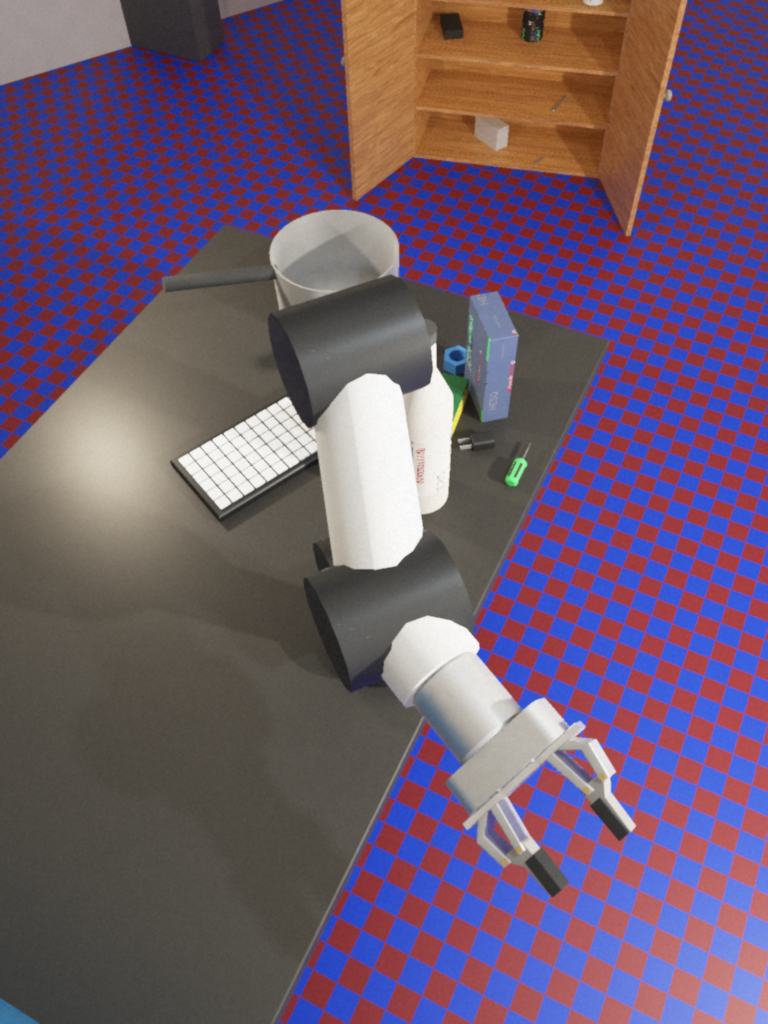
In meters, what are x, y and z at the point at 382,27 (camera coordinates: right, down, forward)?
(-0.004, -1.277, 2.320)

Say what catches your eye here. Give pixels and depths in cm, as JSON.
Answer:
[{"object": "box", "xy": [490, 355], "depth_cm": 118.6}, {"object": "pot", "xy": [313, 258], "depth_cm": 147.4}]

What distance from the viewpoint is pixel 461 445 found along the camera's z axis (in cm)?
127.0

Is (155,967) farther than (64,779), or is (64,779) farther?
(64,779)

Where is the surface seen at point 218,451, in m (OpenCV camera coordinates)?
(-0.235, -0.086, 1.251)

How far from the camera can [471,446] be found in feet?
4.120

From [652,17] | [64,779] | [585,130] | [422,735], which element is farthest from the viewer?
[585,130]

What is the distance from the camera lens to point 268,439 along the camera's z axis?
1.262 metres

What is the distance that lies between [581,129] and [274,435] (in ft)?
6.642

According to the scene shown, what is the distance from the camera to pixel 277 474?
4.030ft

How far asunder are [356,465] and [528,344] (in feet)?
2.547

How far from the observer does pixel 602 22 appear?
8.252ft

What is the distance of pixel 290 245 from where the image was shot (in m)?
1.423

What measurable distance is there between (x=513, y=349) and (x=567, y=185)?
66.24 inches

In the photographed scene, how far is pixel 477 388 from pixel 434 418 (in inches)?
9.88

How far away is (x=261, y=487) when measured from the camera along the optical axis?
47.85 inches

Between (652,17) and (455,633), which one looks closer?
(455,633)

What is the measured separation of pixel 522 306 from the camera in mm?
2329
